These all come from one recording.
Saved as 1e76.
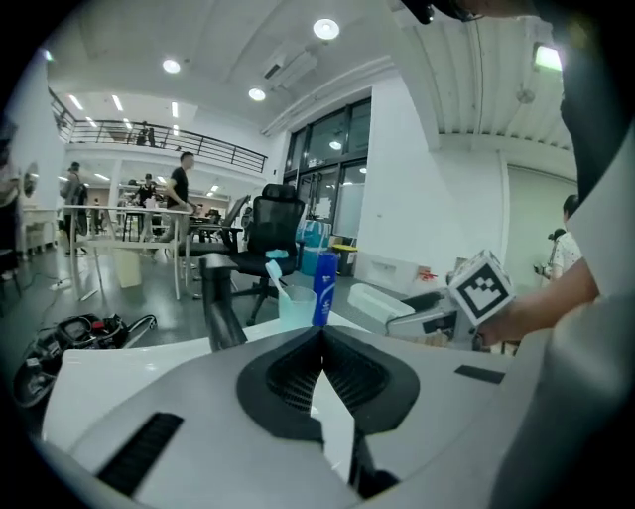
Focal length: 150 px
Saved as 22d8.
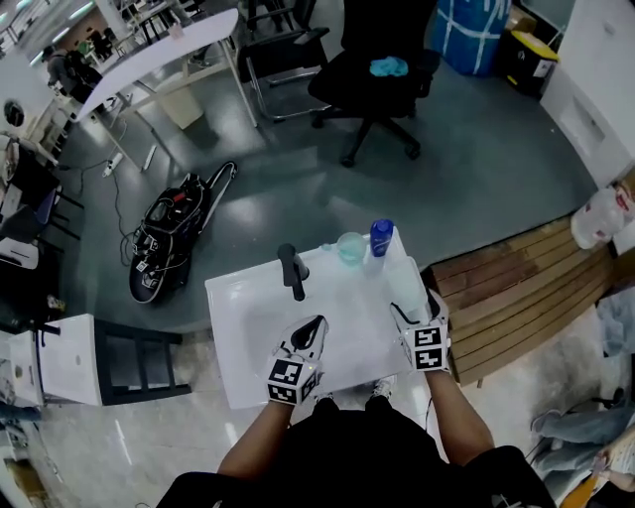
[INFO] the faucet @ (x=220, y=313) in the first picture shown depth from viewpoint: 0.5 feet
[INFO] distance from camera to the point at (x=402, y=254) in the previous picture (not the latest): 7.3 feet
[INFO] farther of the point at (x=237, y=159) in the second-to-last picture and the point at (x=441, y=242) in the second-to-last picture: the point at (x=237, y=159) in the second-to-last picture
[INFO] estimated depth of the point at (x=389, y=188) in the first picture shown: 7.7 feet
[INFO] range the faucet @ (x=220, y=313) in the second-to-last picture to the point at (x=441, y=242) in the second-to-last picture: 8.4 feet
